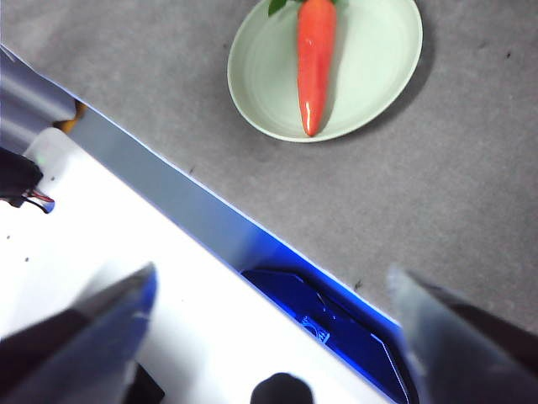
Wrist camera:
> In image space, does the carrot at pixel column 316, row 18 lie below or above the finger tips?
above
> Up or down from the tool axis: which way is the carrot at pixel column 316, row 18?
up
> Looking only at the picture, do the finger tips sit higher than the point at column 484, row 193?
no
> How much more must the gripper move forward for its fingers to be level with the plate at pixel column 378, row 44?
approx. 298 millimetres
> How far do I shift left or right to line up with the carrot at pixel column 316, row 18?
right: 41 millimetres
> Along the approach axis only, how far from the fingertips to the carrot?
approx. 299 millimetres
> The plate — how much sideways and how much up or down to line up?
right: 104 millimetres, then up: 81 millimetres
